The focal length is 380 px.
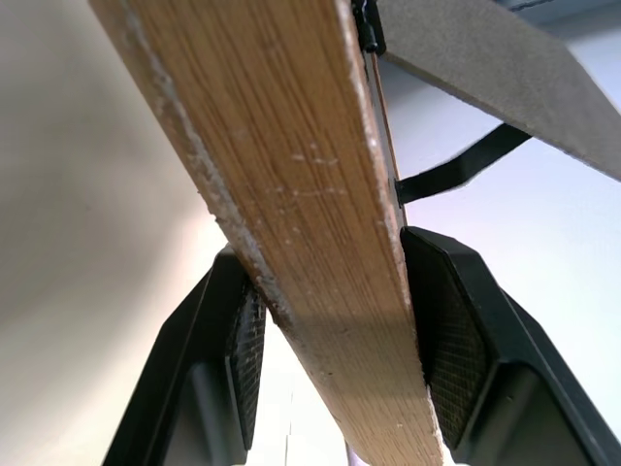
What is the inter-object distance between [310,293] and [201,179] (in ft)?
0.089

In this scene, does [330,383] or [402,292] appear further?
[330,383]

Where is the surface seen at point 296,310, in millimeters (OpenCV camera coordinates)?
(-2, 14, 72)

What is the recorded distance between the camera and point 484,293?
0.207 ft

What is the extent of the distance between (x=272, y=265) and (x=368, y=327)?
2.2cm

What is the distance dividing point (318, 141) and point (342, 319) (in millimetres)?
33

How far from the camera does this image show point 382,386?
87 millimetres

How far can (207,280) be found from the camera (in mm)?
71

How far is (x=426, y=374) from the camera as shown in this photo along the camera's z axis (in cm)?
8.1

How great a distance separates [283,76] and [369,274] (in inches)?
1.32

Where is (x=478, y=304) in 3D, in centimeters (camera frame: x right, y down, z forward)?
(2.7, 1.1, 6.0)

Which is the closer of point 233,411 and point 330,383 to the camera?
point 233,411

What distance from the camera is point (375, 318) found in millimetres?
69

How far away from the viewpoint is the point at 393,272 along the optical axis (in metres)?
0.063

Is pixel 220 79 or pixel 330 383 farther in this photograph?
pixel 330 383

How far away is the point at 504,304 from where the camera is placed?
6.2 centimetres

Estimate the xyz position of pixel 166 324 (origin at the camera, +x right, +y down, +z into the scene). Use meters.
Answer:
(-0.023, 0.015, 0.064)

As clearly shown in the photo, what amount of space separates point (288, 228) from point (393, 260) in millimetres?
18

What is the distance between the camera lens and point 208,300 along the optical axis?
6.6 cm

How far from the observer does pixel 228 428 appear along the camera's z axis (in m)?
0.065
